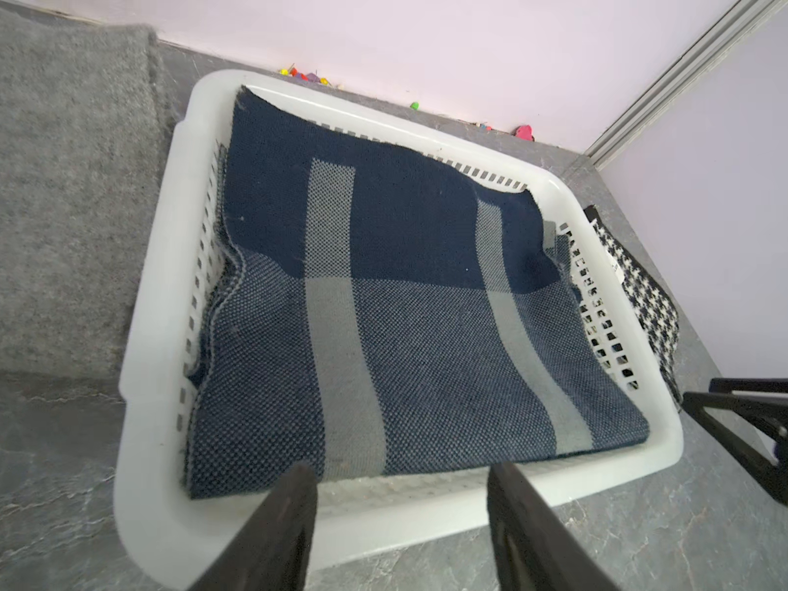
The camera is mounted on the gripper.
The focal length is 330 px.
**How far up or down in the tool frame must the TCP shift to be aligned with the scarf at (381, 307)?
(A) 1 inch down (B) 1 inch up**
A

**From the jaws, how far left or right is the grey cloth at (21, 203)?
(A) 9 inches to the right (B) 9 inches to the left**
B

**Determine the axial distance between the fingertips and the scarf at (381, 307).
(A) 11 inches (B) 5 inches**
B

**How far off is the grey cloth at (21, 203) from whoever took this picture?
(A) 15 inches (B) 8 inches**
B

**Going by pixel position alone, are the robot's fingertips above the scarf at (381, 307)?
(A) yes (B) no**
B

